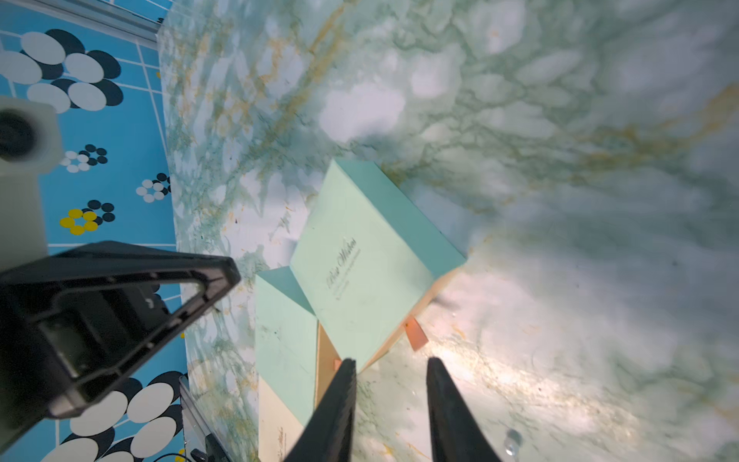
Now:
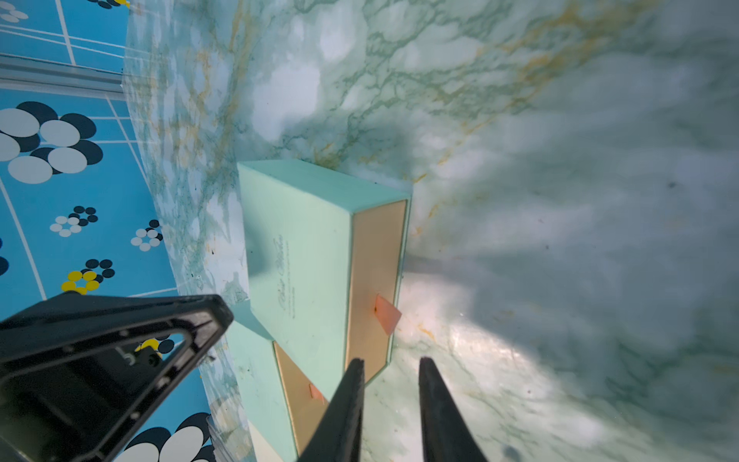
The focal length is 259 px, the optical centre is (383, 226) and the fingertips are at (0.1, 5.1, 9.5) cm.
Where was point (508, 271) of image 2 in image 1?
[542, 297]
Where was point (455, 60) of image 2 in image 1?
[533, 133]
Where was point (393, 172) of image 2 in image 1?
[458, 200]
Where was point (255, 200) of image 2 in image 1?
[332, 199]
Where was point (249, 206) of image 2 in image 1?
[323, 200]
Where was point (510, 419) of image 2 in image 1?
[519, 409]
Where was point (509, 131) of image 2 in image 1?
[566, 197]
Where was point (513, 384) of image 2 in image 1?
[527, 382]
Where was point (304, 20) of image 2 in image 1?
[400, 55]
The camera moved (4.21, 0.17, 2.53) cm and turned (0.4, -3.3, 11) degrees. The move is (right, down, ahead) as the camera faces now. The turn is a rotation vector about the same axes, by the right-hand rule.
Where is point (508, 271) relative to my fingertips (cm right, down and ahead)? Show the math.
Same point in image 1: (542, 297)
Lens distortion: small
Corrected for the turn = (542, 297) rotated by (-0.4, 3.3, -11) degrees = (575, 267)
Shift in x = 575 − 508 = 67 px
Pixels from centre = 575 − 383 = 192 px
Depth = (focal length × move right − pixels from centre × move ahead) ÷ shift = (259 × 4.21 − 192 × 2.53) ÷ 67 = (1090.39 − 485.76) ÷ 67 = 604.63 ÷ 67 = 9.0 cm
Right of the camera = (x − centre x) × depth ÷ focal length = (508 − 383) × 9.0 ÷ 259 = 4.3 cm
Down from the camera = (y − centre y) × depth ÷ focal length = (271 − 226) × 9.0 ÷ 259 = 1.6 cm
Offset = (right, down, depth) − fingertips = (4.3, 1.6, 9.0) − (0.1, 5.1, 9.5) = (4.2, -3.5, -0.5) cm
Between the fingers? no
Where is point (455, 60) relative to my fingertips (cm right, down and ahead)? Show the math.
Same point in image 1: (533, 133)
Lens distortion: small
Corrected for the turn = (533, 133) rotated by (-0.4, 3.3, -11) degrees = (532, 103)
Shift in x = 532 − 455 = 77 px
Pixels from centre = 532 − 383 = 149 px
Depth = (focal length × move right − pixels from centre × move ahead) ÷ shift = (259 × 4.21 − 149 × 2.53) ÷ 77 = (1090.39 − 376.97) ÷ 77 = 713.42 ÷ 77 = 9.3 cm
Right of the camera ≈ 2.5 cm
Down from the camera ≈ -5.5 cm
Offset = (right, down, depth) − fingertips = (2.5, -5.5, 9.3) − (0.1, 5.1, 9.5) = (2.4, -10.6, -0.2) cm
Between the fingers? no
